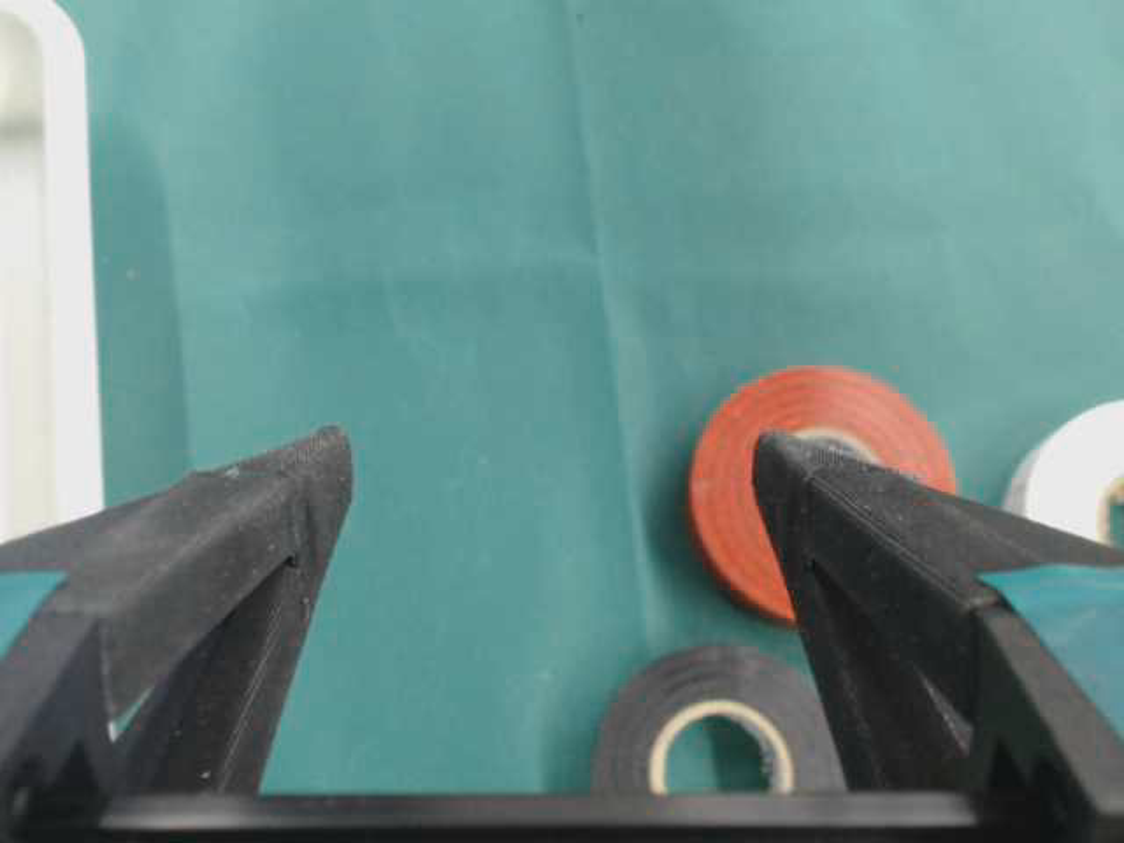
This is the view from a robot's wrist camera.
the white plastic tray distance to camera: 33.2 centimeters
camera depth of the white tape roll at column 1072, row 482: 31.5 centimeters
